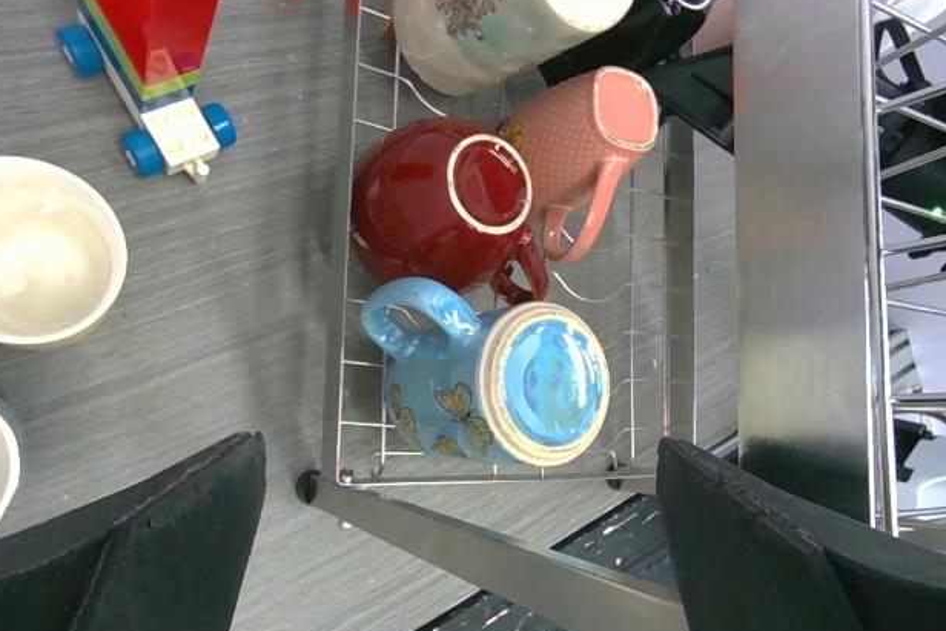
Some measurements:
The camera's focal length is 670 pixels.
Operator: Viewing this photo upside down, on which side of the yellow cup at 11,229 does the blue mug at 499,378 appear: left or right?
Robot: Left.
Operator: Which side of the red mug at 444,183 needs a block so the yellow cup at 11,229 can't slide sideways into it, right or left, from the camera's view?
Robot: Left.
